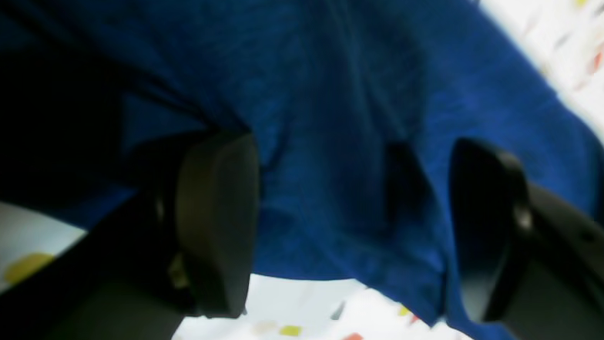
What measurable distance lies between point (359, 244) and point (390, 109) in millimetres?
46

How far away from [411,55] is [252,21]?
50 mm

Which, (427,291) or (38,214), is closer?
(38,214)

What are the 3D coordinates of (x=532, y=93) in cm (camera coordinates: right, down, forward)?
(8.8, -2.9, 15.5)

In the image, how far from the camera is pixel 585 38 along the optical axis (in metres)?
0.181

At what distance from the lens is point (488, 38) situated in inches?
5.56

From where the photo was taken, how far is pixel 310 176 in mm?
127

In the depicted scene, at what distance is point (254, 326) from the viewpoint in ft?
0.521

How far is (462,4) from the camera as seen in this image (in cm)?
13.4

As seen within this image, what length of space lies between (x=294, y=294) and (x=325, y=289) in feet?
0.043

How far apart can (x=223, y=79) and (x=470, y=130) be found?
0.288 ft

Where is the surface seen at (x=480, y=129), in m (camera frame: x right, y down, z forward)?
(0.065, -0.015, 0.149)

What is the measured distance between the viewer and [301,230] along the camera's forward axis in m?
0.133

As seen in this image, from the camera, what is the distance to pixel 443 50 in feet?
0.434

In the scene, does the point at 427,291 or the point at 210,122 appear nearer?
the point at 210,122

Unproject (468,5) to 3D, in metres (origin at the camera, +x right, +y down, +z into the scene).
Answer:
(0.054, -0.053, 0.136)

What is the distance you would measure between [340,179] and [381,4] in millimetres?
52

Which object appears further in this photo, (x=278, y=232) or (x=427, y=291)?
(x=427, y=291)

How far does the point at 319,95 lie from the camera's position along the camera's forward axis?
12.0cm

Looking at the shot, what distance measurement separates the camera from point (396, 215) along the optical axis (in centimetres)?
14.5

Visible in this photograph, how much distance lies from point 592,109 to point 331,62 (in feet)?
0.514
